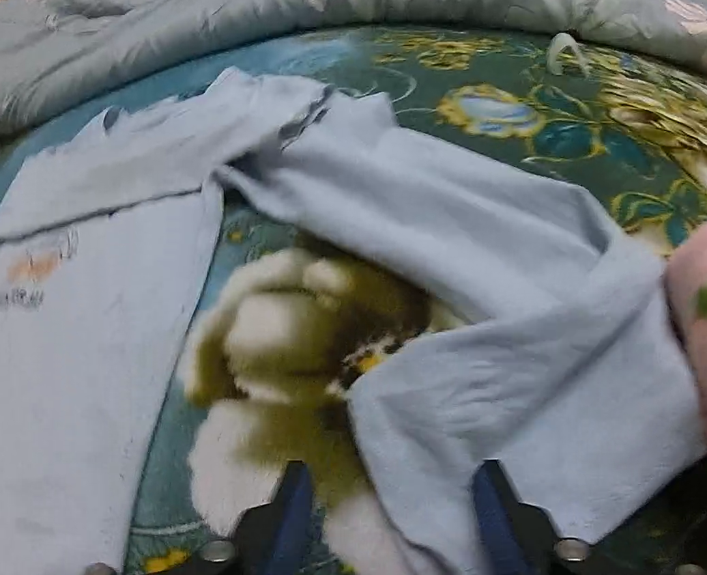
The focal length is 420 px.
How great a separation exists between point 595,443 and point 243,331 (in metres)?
0.13

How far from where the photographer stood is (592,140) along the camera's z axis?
213 millimetres

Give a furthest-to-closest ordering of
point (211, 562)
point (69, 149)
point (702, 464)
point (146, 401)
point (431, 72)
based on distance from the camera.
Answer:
1. point (69, 149)
2. point (431, 72)
3. point (146, 401)
4. point (702, 464)
5. point (211, 562)

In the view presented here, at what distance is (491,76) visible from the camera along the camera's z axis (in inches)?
11.27

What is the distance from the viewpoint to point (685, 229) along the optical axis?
156 mm

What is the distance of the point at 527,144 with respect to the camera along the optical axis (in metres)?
0.21

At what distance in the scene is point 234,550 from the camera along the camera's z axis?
6.9 centimetres

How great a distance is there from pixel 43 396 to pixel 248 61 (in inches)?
15.29

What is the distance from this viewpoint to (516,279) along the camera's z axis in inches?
5.61

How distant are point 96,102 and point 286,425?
1.951ft

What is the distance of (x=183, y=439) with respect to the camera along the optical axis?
0.432 ft

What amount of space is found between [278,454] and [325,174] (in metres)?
0.13

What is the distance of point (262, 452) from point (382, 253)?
0.281 feet

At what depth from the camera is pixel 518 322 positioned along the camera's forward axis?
0.12 m

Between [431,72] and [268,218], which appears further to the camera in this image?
[431,72]

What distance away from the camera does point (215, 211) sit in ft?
0.71

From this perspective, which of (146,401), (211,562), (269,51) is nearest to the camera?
(211,562)

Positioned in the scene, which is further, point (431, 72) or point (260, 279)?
point (431, 72)

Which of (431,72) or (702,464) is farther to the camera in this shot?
(431,72)

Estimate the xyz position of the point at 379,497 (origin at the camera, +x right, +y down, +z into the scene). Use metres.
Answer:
(0.007, 0.060, 0.109)

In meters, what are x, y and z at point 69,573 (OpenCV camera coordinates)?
(-0.109, 0.096, 0.099)

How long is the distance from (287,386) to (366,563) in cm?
6.5

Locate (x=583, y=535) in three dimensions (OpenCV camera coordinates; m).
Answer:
(0.063, 0.066, 0.086)
